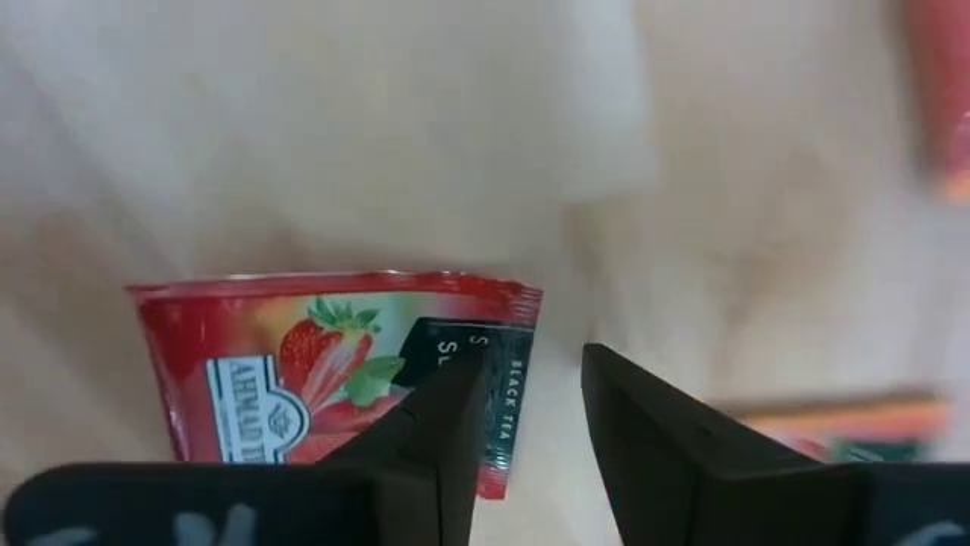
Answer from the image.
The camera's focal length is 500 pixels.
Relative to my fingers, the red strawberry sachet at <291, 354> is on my left.
